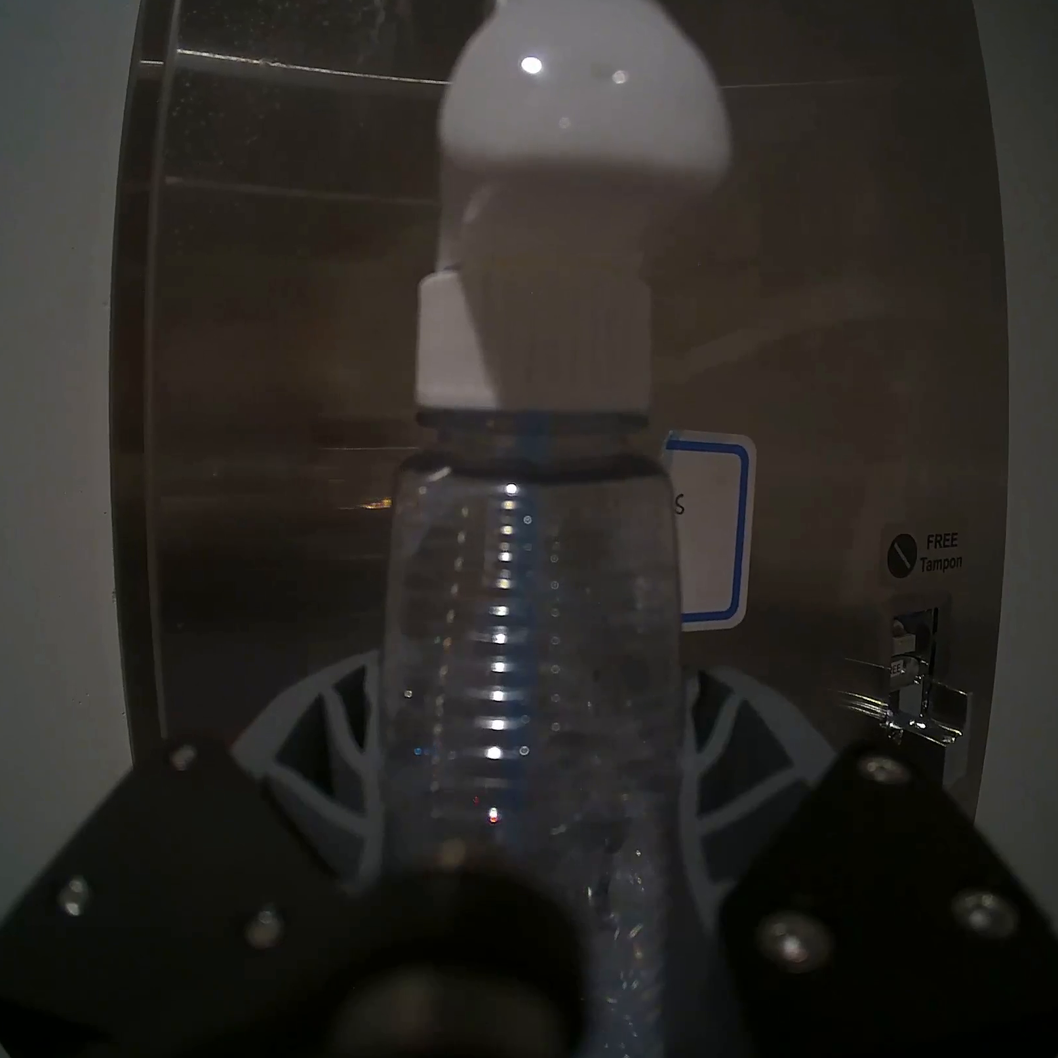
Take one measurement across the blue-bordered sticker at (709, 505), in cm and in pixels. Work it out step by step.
Actual span ≈ 5.9 cm
Endpoints: (709, 432), (709, 628)
Span in the image = 628 − 432 = 196 px
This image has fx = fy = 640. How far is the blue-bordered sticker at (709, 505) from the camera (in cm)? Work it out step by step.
Depth = focal length × actual span ÷ span in the image = 640 × 5.9 ÷ 196 = 19.3 cm
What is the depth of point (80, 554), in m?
0.17
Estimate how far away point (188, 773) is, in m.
0.07
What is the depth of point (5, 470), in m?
0.16
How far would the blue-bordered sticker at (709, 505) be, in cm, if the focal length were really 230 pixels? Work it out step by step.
Depth = focal length × actual span ÷ span in the image = 230 × 5.9 ÷ 196 = 6.9 cm
